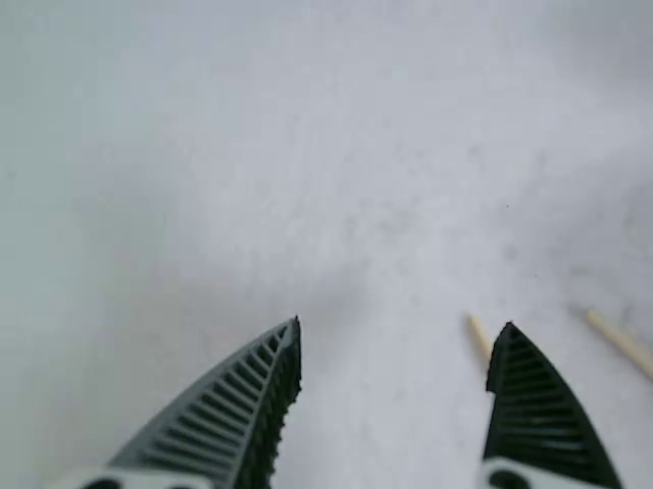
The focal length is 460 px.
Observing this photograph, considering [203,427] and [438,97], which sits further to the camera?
[438,97]

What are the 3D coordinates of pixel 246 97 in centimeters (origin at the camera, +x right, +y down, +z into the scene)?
(-4.4, -8.0, 24.8)

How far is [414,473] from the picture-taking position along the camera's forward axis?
169mm

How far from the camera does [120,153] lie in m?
0.241

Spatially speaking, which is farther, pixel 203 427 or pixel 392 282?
pixel 392 282

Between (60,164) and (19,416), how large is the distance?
4.91 inches

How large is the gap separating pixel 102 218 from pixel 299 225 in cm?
9.8

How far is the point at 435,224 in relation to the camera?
207 millimetres

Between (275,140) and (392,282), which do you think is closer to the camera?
(392,282)

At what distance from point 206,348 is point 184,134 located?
4.50 inches

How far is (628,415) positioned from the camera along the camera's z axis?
169 millimetres

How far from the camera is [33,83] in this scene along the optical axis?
0.879ft

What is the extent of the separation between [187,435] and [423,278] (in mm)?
133

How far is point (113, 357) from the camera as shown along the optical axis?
0.648 feet

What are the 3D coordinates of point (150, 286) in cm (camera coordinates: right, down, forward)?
(-8.0, 1.9, 20.9)

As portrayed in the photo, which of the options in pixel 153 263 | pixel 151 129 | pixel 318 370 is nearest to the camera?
pixel 318 370

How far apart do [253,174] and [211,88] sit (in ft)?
0.207

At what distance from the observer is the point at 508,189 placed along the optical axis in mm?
210

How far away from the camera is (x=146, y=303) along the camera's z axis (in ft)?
0.675

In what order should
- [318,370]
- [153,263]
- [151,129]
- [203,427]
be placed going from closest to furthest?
[203,427]
[318,370]
[153,263]
[151,129]

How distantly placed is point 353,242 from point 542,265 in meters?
0.080

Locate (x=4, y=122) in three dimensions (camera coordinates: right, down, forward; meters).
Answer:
(-0.181, -0.069, 0.258)

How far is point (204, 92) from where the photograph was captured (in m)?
0.252
